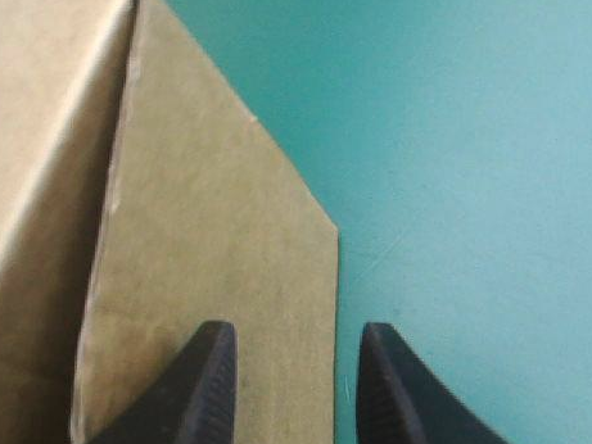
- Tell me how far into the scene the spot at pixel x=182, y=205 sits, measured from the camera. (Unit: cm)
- 12.8 cm
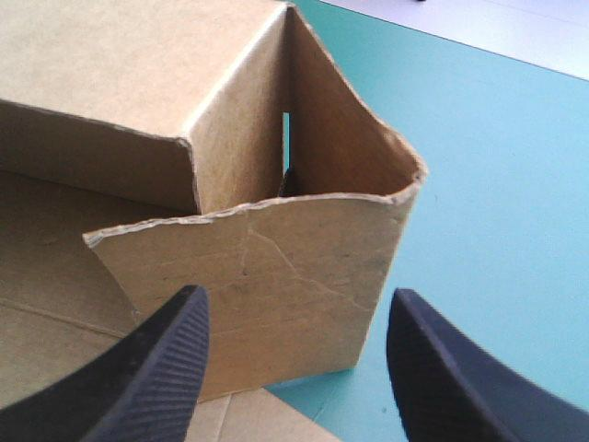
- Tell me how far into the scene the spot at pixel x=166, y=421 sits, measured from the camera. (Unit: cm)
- 8.8 cm
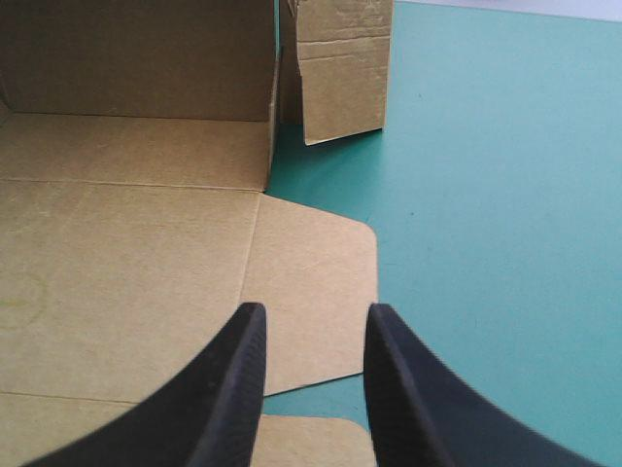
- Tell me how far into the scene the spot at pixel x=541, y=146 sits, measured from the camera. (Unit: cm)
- 43.6 cm
